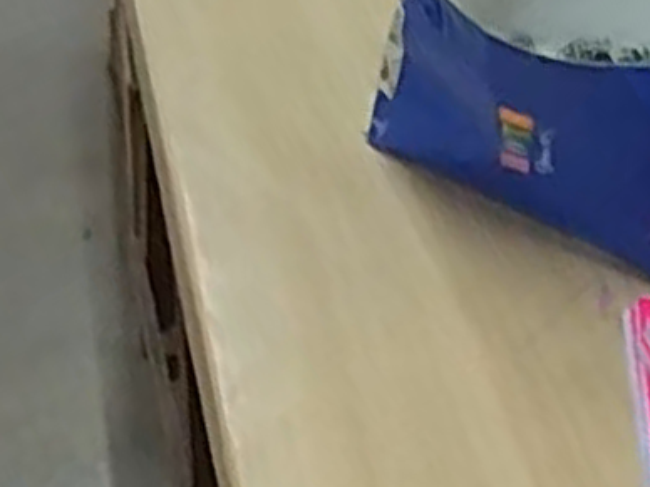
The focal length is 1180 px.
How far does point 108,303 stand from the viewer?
207.3 centimetres

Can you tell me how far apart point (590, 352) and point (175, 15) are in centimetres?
44.6

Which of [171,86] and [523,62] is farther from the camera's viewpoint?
[171,86]

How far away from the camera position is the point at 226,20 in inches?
37.59

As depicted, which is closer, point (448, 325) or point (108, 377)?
point (448, 325)

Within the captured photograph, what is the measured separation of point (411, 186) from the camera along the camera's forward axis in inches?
28.26

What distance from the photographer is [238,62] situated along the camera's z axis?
92.2 cm

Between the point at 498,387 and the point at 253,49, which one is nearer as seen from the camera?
the point at 498,387

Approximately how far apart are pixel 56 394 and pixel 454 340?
138.7cm

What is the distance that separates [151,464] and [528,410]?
3.585ft

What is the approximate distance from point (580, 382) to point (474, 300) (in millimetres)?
76

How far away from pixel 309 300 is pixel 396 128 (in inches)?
5.51

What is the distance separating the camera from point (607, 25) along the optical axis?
0.797 metres

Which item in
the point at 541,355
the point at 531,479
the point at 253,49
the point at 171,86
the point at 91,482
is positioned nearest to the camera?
the point at 531,479

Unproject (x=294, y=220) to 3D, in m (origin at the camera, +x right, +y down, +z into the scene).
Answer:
(-0.019, -0.014, 0.708)

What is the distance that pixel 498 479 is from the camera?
0.531 meters

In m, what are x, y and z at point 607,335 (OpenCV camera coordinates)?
(0.148, 0.048, 0.621)

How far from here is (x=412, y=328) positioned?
0.602 metres

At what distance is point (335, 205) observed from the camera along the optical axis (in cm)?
71.8

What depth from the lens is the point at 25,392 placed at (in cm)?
187.0

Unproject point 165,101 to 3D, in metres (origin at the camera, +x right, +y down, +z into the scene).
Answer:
(-0.105, -0.093, 0.772)

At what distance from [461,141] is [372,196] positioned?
7.7cm

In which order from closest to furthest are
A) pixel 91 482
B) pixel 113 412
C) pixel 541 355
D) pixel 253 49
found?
pixel 541 355 < pixel 253 49 < pixel 91 482 < pixel 113 412
